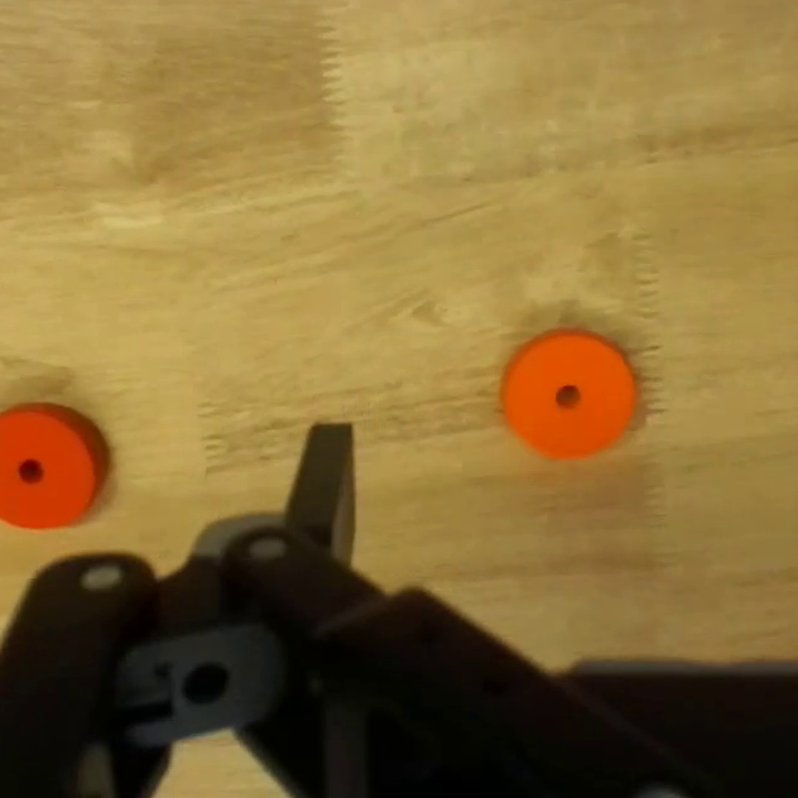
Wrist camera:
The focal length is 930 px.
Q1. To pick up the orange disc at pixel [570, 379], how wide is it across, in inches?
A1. 1.5 in

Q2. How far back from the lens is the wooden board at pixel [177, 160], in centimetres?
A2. 26.0 cm

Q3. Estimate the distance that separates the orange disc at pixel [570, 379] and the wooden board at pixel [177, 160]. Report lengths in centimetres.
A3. 12.6 cm

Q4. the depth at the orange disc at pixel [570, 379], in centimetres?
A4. 26.2 cm

